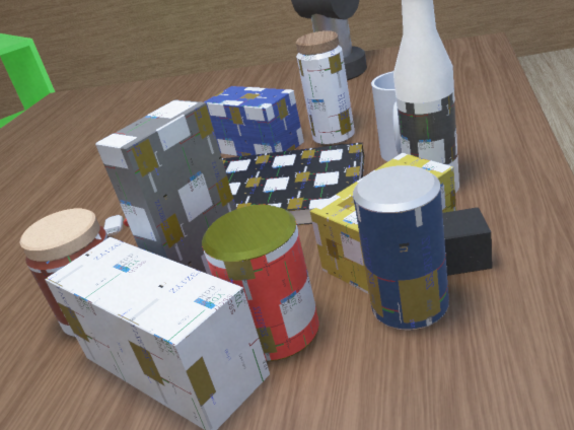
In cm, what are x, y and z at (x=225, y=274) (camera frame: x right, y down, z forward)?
(-4.5, 4.4, 43.4)

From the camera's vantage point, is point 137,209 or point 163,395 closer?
point 163,395

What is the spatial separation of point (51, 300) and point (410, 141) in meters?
0.380

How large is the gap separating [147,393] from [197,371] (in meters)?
0.095

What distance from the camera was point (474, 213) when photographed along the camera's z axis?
1.713 feet

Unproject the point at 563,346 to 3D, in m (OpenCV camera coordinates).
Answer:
(0.207, 0.098, 0.425)

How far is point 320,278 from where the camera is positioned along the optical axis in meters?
0.558

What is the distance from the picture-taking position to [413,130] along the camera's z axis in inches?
23.52

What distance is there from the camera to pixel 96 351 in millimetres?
499

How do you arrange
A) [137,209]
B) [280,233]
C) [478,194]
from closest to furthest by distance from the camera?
[280,233]
[137,209]
[478,194]

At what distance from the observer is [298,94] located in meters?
1.010

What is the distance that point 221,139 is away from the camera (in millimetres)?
841

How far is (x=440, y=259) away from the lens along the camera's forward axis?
0.446 m

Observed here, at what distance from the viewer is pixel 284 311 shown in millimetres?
450

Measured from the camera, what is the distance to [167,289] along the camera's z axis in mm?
435

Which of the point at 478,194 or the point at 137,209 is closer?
the point at 137,209

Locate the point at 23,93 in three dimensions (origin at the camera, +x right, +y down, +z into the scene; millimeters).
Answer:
(-860, -397, 1978)

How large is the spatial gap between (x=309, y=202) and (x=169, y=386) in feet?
0.915

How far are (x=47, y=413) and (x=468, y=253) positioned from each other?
1.233 ft

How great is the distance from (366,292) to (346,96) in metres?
0.343

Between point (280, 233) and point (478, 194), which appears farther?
point (478, 194)

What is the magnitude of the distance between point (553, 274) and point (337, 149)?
0.331 metres

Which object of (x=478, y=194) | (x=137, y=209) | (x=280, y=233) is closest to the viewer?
(x=280, y=233)
